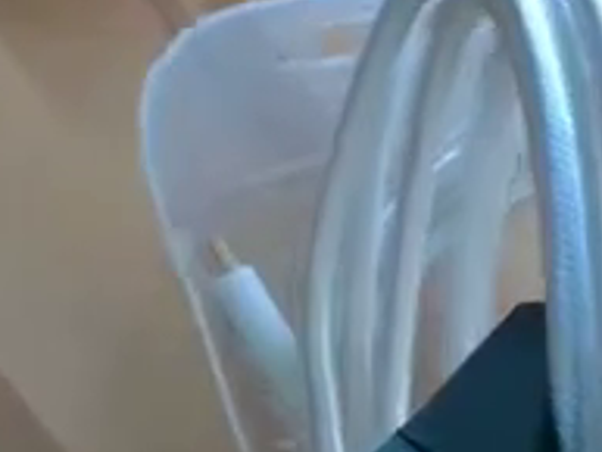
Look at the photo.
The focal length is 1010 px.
Looking at the spot at (85, 260) and the spot at (428, 409), the one further back is the spot at (85, 260).
Relative to the camera, the spot at (1, 331) sits at a depth of 0.254 m.
The spot at (266, 204) has a depth from the camera of 0.248 m.
In the real scene, the spot at (204, 300) and the spot at (428, 409) are separated by 0.173 m, point to point.
Straight-line distance, the spot at (1, 331) to the spot at (198, 316): 0.043 m.
